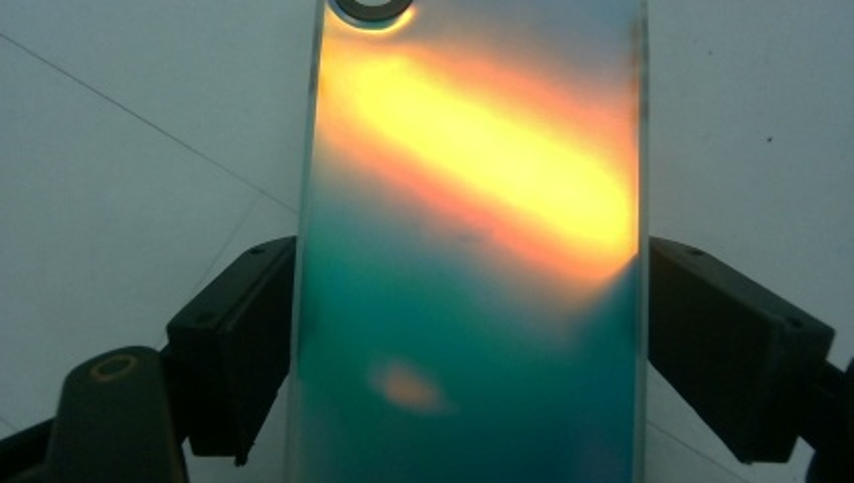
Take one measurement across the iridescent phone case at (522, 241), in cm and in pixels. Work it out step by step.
Actual span: about 6.7 cm
Edge pixels: (297, 241), (645, 241)
Span in the image = 645 - 297 = 348 px
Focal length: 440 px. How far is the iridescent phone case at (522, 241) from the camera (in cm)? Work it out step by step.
Depth = focal length * actual span / span in the image = 440 * 6.7 / 348 = 8.5 cm
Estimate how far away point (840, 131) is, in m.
0.127
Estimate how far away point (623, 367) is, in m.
0.081
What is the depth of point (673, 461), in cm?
11.3
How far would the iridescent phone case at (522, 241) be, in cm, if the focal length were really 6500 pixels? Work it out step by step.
Depth = focal length * actual span / span in the image = 6500 * 6.7 / 348 = 125.1 cm
